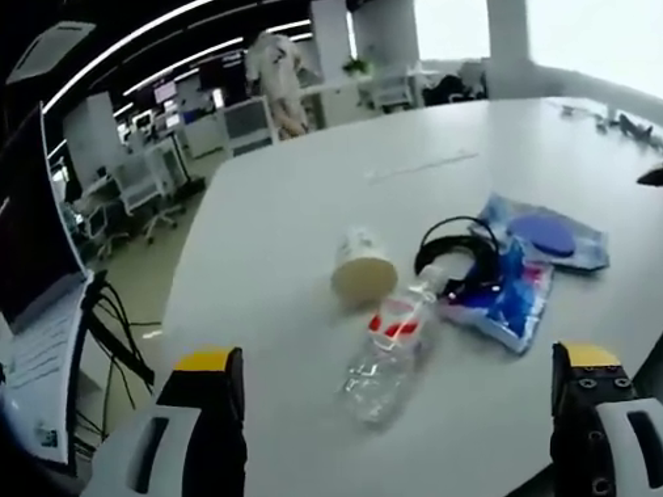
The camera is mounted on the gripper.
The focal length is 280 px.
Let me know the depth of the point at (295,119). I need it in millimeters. 2523
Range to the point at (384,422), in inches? 8.5
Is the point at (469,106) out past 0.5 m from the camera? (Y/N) Y
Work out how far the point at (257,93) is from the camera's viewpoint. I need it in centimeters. 229.6
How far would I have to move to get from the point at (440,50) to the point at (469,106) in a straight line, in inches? 122.1
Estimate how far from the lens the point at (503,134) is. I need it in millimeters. 683
